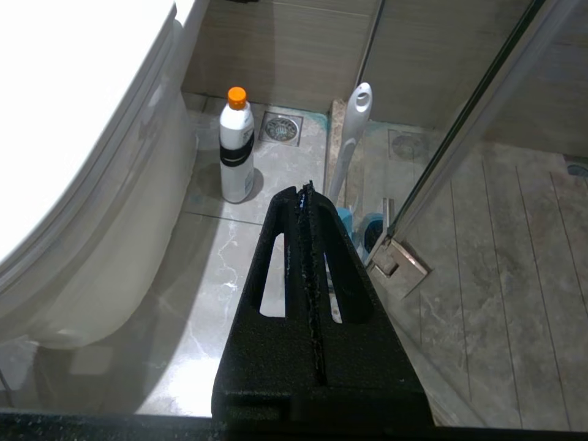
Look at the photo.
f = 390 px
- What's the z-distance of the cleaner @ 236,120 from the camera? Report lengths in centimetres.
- 66.6 centimetres
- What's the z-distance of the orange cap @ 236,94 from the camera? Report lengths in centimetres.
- 64.6 centimetres
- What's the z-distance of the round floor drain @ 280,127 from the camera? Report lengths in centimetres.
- 96.2 centimetres
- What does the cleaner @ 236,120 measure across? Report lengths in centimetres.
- 6.1 centimetres
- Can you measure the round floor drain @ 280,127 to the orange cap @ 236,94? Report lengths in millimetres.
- 328 millimetres
